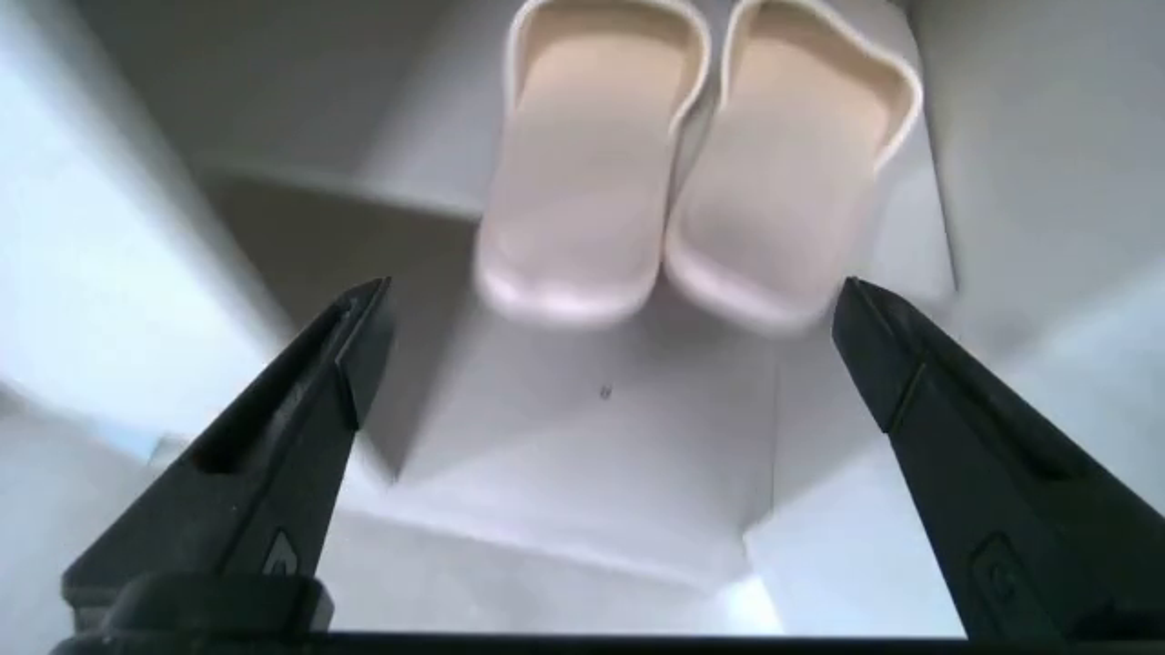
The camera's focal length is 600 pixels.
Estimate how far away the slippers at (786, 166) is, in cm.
26.4
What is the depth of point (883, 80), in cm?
26.9
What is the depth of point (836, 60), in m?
0.273
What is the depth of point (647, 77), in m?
0.271
